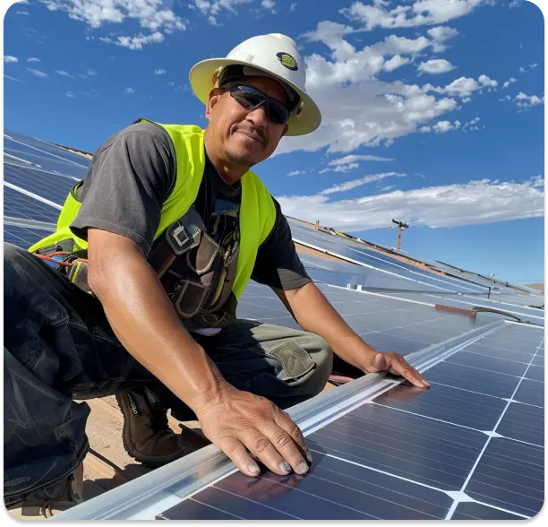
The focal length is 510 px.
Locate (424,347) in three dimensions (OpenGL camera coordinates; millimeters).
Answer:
(1058, -587, -3551)

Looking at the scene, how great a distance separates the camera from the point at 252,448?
141cm

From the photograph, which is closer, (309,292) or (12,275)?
(12,275)

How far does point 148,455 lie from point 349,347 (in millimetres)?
1239

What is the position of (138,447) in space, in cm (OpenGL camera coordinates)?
(-73, -99, -273)

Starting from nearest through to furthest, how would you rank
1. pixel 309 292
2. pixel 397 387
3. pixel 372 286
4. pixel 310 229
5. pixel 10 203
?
pixel 397 387
pixel 309 292
pixel 10 203
pixel 372 286
pixel 310 229

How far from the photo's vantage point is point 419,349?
11.2 feet

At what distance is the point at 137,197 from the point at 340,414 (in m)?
1.14

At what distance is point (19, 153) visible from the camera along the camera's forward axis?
12.1 m

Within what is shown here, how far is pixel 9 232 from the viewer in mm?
4707

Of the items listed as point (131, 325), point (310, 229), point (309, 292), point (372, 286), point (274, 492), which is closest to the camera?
point (274, 492)

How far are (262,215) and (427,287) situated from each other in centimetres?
884

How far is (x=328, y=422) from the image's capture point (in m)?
1.78

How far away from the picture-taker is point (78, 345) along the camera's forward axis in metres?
2.19

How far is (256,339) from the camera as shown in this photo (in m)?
3.02

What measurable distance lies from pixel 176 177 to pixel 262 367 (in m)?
1.18

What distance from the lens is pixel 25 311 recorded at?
74.7 inches

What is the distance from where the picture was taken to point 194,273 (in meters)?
2.52

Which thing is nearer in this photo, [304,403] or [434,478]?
[434,478]

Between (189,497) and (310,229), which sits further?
(310,229)

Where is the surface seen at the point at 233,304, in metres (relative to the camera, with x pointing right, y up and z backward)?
(-0.24, -0.24, -3.01)

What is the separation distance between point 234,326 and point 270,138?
3.85 ft

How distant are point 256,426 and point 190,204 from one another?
4.16 feet
